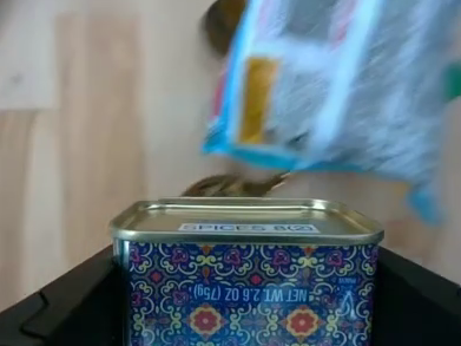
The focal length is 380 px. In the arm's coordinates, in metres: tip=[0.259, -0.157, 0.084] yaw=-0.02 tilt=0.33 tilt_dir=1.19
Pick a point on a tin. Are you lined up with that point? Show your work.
Tin: pixel (245, 299)
Spot straight below the gripper: (234, 256)
Gap right in the picture ≈ -0.003 m
Gap up in the picture ≈ -0.004 m
Picture right, in the arm's axes = (cos(yaw), sin(yaw)) = (cos(-0.02), sin(-0.02)) = (1.000, -0.020)
Picture up, in the arm's axes = (-sin(yaw), cos(yaw)) = (0.020, 1.000)
Move = gap right × picture right + gap up × picture up = -0.003 × (1.000, -0.020) + (-0.004) × (0.020, 1.000) = (-0.003, -0.004) m
Target = tip + move = (0.259, -0.157) + (-0.003, -0.004) = (0.256, -0.161) m
Length of the move = √((-0.003)² + (-0.004)²) = 0.005 m
Lined up (within 0.02 m)? 0.005 < 0.02, so yes
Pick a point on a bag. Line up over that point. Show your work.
Bag: pixel (336, 74)
Spot straight below the gripper: (234, 256)
Gap right in the picture ≈ 0.054 m
Gap up in the picture ≈ 0.065 m
Picture right, in the arm's axes = (cos(yaw), sin(yaw)) = (cos(-0.02), sin(-0.02)) = (1.000, -0.020)
Picture up, in the arm's axes = (-sin(yaw), cos(yaw)) = (0.020, 1.000)
Move = gap right × picture right + gap up × picture up = 0.054 × (1.000, -0.020) + 0.065 × (0.020, 1.000) = (0.055, 0.064) m
Target = tip + move = (0.259, -0.157) + (0.055, 0.064) = (0.314, -0.093) m
Length of the move = √(0.055² + 0.064²) = 0.084 m
Lined up before the move (within 0.02 m)? 0.084 ≥ 0.02, so no
